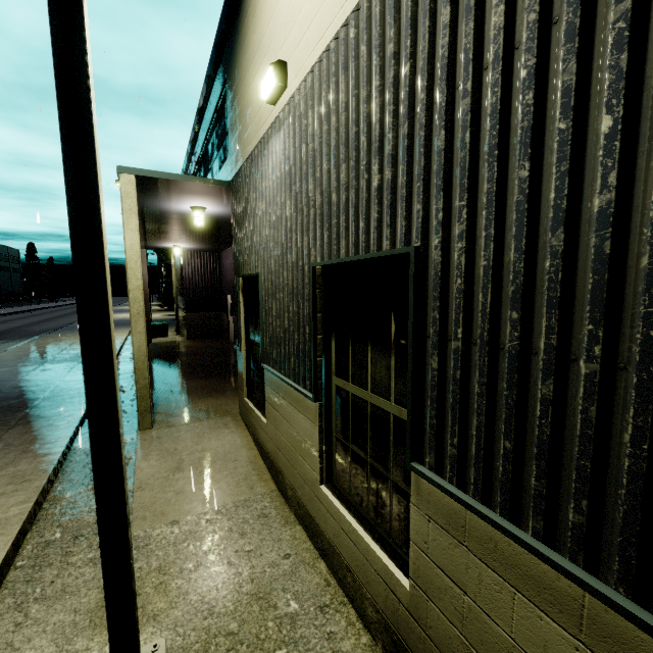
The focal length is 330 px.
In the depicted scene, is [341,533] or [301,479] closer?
[341,533]

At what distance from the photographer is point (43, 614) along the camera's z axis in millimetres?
3203

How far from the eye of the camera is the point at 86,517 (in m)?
4.57

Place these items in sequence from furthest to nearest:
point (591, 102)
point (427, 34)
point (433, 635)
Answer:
point (433, 635), point (427, 34), point (591, 102)

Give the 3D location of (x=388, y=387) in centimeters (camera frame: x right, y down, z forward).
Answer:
(52, 52, 277)

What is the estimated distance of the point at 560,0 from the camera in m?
1.35

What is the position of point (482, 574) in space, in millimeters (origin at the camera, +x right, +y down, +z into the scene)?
(892, 1424, 1871)

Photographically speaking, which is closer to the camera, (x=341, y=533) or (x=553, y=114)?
(x=553, y=114)

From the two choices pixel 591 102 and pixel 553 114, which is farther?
pixel 553 114

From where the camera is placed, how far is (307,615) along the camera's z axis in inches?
125

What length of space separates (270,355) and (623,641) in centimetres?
437

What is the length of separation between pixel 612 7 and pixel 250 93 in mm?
5205

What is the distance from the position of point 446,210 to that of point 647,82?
2.99ft

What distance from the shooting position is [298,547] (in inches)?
158

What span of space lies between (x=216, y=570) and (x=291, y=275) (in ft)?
11.5

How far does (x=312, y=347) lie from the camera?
3.58 meters

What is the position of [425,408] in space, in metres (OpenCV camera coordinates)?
(0.67, 0.55, 2.19)

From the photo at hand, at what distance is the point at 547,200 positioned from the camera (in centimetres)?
145

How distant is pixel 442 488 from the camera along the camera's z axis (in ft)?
6.65

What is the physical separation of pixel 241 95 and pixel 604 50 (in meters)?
5.86

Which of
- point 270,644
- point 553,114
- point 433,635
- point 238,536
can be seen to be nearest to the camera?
point 553,114

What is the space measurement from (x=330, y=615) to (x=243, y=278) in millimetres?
5318

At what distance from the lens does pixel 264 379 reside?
5.44 metres
